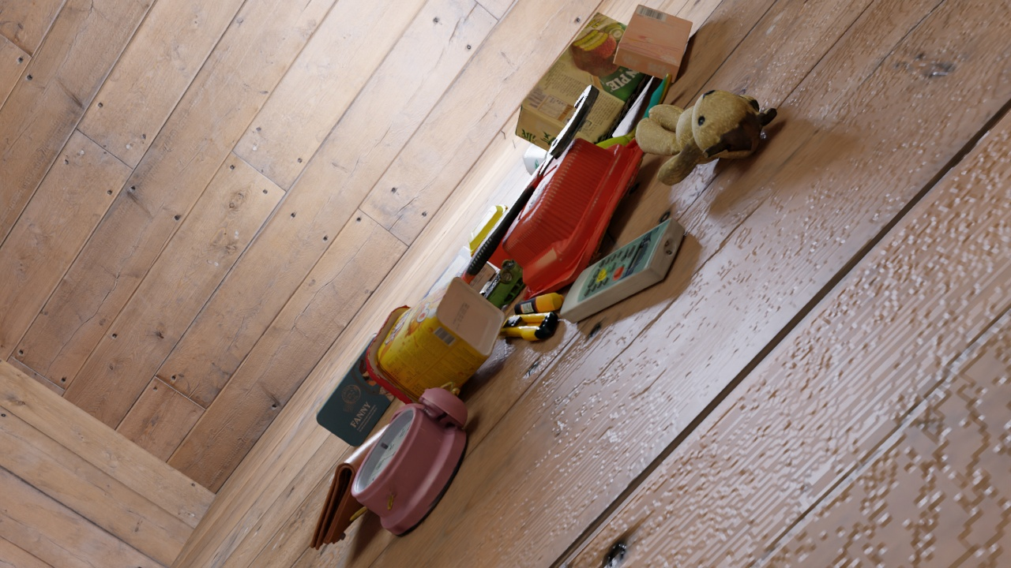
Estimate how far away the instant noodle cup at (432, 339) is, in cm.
79.8
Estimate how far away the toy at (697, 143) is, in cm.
60.8
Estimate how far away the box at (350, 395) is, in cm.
115.3
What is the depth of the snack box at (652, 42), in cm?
98.0
